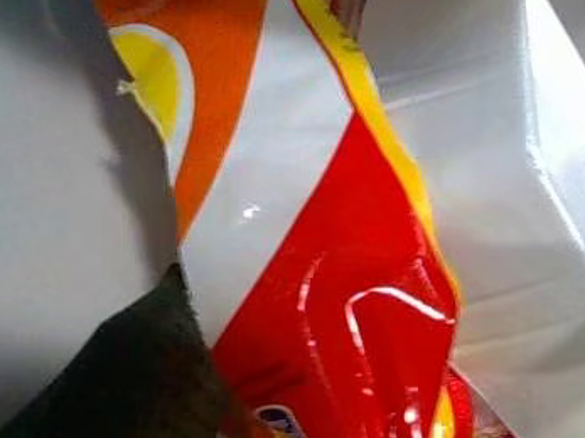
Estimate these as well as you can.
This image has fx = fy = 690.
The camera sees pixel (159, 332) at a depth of 76 millimeters.
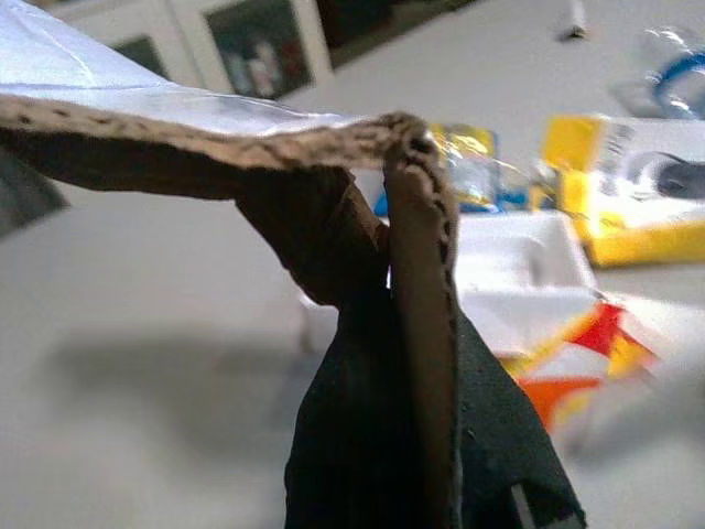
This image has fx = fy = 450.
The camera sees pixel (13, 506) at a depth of 245 millimeters.
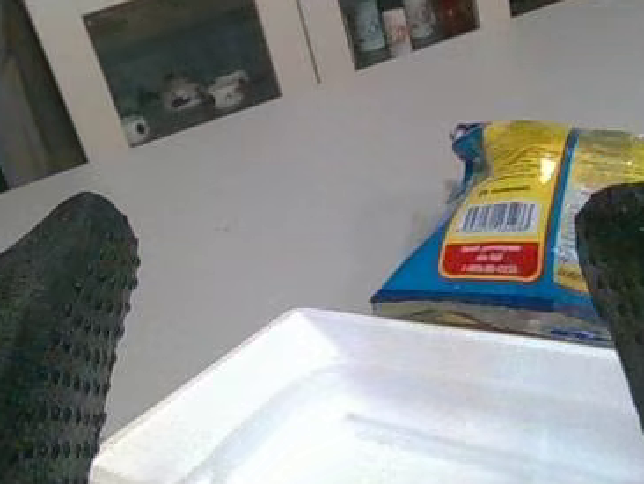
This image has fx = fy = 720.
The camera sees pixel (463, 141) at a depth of 334 millimeters.
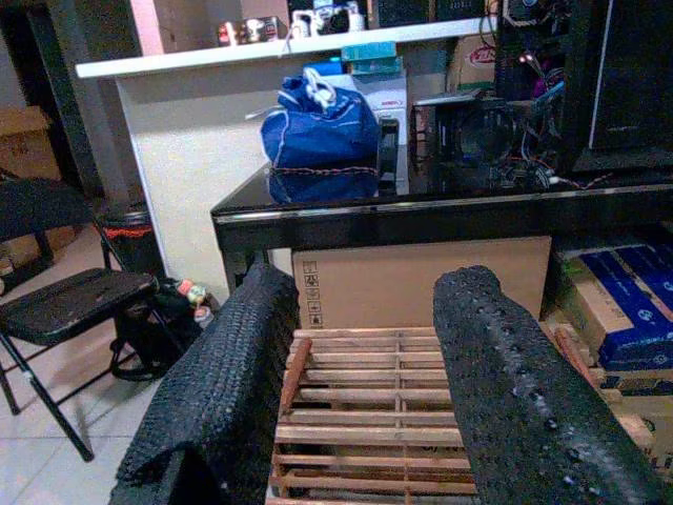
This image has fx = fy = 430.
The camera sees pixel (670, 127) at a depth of 622 millimeters.
